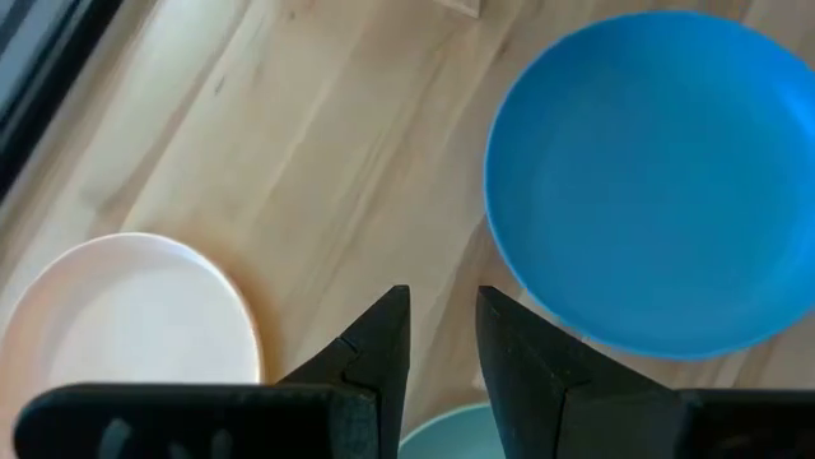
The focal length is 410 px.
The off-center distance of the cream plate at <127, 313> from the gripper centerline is 209 millimetres to the left.
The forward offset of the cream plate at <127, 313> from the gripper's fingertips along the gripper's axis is 153 millimetres.
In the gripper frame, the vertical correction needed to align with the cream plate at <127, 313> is 95 millimetres down.
